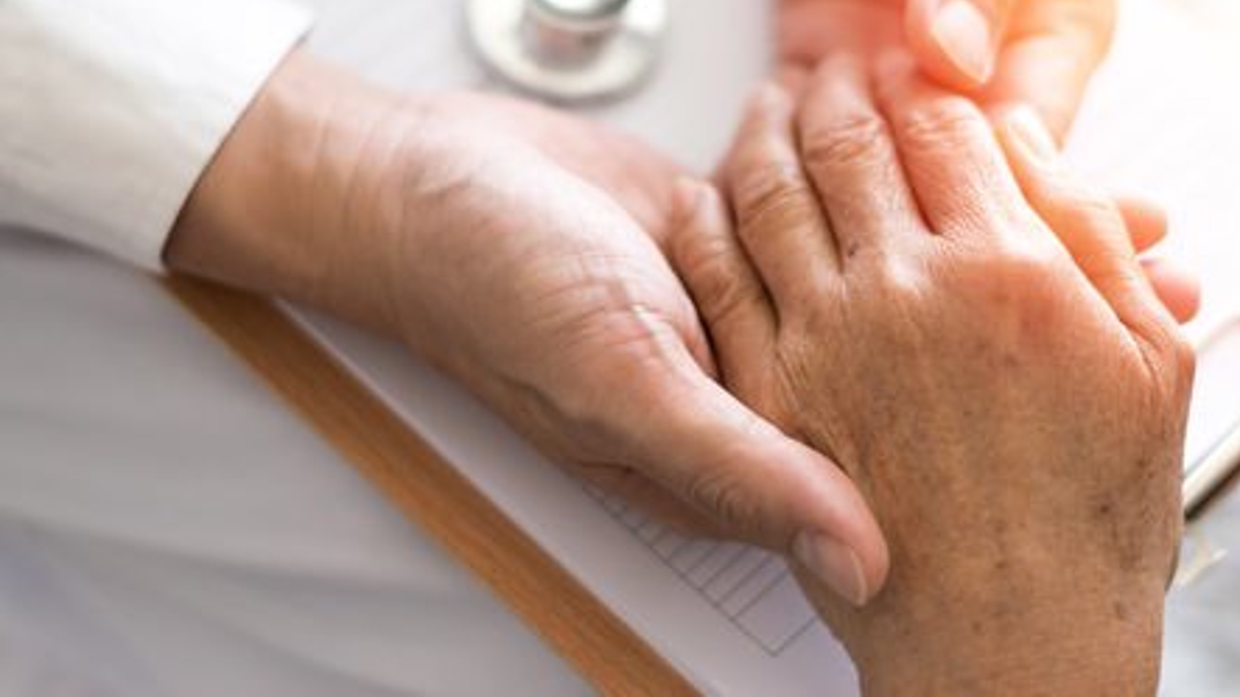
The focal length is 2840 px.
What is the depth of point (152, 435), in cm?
60.9
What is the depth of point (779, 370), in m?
0.564
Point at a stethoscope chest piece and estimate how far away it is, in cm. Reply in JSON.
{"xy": [566, 15], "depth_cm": 62.9}
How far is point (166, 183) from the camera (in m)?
0.586
